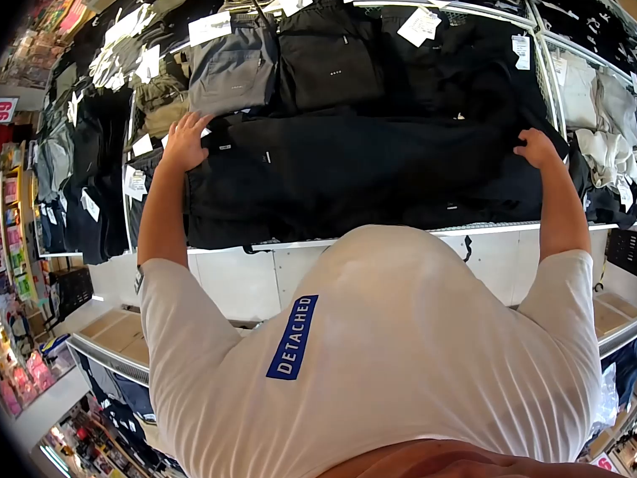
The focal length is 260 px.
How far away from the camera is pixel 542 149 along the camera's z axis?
362mm

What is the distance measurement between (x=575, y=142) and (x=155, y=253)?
110.0 centimetres

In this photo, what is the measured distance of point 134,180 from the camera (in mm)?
650

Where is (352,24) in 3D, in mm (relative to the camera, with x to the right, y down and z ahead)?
(64, -559, 501)

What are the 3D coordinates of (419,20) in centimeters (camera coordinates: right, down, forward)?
(25.5, -62.0, 49.6)

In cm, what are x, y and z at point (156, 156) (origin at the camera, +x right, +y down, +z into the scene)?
(-48.6, -23.2, 62.6)

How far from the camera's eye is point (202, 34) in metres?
0.488

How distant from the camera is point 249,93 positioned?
57.3 cm

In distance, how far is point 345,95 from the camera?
0.584 metres

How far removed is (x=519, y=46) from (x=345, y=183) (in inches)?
28.48

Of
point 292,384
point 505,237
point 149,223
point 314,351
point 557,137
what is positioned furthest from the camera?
point 505,237

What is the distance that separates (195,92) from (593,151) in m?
1.179

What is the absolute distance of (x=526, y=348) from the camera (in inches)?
7.13

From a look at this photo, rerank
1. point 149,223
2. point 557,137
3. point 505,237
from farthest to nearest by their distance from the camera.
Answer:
point 505,237, point 557,137, point 149,223

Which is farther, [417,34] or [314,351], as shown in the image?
[417,34]

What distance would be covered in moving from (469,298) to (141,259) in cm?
46.6

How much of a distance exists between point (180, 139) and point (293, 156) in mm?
261

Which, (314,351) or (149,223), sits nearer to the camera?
(314,351)

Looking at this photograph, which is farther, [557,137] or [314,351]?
[557,137]

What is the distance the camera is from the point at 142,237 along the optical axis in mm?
353

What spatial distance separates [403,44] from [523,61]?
1.342 ft

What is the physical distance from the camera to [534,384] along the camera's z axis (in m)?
0.147

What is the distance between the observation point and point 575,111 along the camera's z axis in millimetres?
466
